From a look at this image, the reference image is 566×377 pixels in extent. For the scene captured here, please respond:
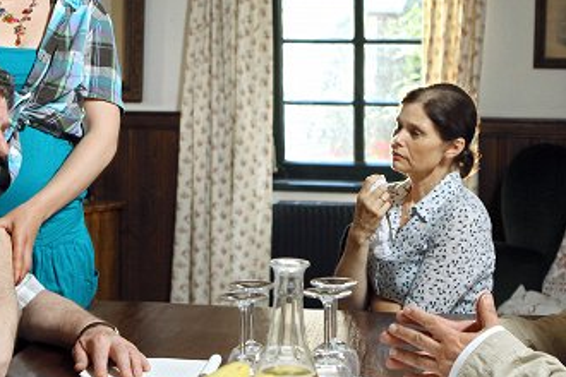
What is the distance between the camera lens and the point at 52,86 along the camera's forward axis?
85.5 inches

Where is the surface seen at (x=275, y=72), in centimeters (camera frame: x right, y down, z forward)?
(-4, -67, 597)

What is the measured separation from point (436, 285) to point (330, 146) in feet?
10.7

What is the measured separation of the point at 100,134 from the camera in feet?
7.40

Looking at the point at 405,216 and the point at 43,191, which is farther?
the point at 405,216

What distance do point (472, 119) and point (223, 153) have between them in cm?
268

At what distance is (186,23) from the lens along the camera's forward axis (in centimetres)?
562

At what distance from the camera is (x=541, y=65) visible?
17.3 feet

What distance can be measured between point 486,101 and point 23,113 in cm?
361

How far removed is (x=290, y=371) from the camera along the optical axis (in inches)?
45.3

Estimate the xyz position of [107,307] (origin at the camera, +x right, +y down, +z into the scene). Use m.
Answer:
(-0.38, 0.26, 2.23)

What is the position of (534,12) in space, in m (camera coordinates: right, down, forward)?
(1.28, -0.89, 5.25)

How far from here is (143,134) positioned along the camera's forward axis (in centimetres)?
571

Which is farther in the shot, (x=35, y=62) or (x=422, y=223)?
(x=422, y=223)

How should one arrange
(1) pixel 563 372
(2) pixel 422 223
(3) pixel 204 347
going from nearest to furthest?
(1) pixel 563 372, (3) pixel 204 347, (2) pixel 422 223

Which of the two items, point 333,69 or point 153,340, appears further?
point 333,69

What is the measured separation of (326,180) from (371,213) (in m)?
3.08

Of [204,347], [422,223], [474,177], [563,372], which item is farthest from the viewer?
[474,177]

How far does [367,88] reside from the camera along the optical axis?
5.90m

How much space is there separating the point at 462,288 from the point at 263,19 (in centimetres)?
302

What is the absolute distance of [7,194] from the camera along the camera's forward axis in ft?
6.91

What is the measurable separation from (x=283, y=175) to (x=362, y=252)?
3.09 metres

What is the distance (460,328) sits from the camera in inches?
63.2
